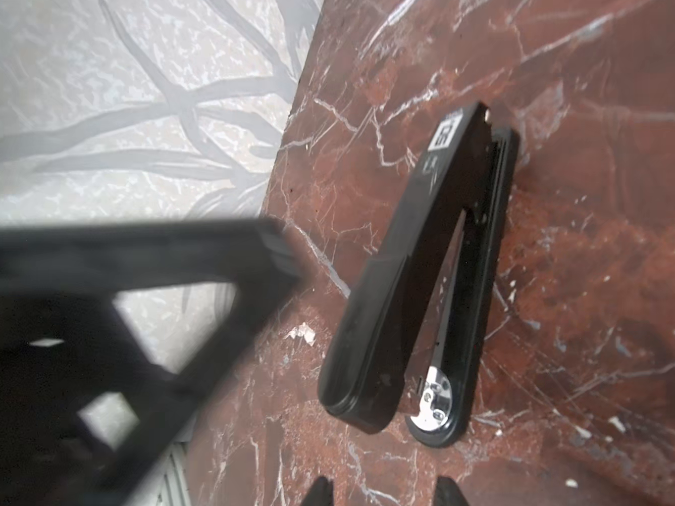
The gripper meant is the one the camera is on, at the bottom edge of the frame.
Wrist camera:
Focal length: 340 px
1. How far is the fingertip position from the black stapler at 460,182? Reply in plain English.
Measured from the fingertips, the black stapler at 460,182 is 12.3 cm away.
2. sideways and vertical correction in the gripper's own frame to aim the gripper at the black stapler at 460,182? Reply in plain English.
In the gripper's own frame, pointing the fingers straight at the black stapler at 460,182 calls for a shift of 3.9 cm right and 6.1 cm up.
